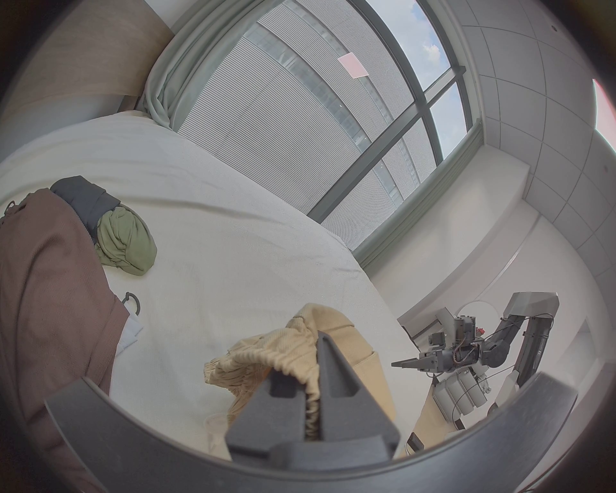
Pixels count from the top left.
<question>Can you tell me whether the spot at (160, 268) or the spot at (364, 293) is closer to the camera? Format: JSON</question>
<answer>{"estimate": "spot at (160, 268)"}</answer>
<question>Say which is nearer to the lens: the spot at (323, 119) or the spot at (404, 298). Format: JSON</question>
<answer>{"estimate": "spot at (323, 119)"}</answer>
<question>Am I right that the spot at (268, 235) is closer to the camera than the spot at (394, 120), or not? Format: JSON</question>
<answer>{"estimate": true}</answer>
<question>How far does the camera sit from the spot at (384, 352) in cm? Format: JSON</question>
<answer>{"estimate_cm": 56.3}</answer>
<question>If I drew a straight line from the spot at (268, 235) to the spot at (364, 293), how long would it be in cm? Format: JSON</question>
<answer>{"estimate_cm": 66.5}</answer>
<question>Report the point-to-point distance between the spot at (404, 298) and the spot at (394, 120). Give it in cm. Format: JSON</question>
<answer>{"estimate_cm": 192.4}</answer>
